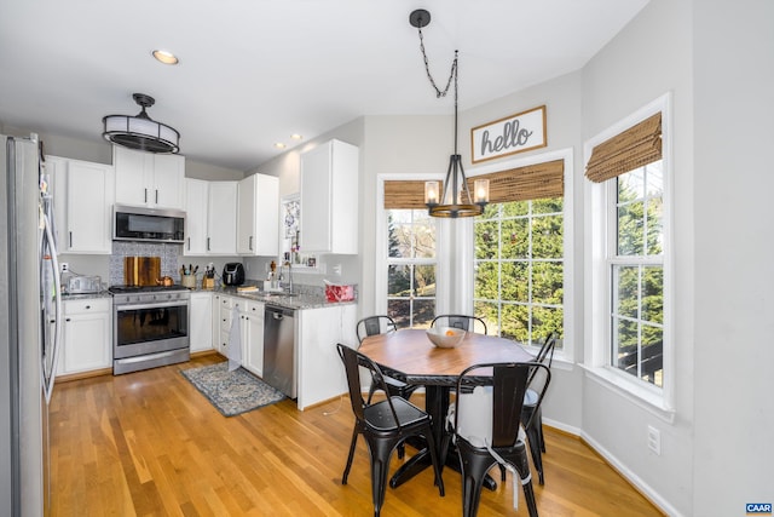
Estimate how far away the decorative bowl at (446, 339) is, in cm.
221.3
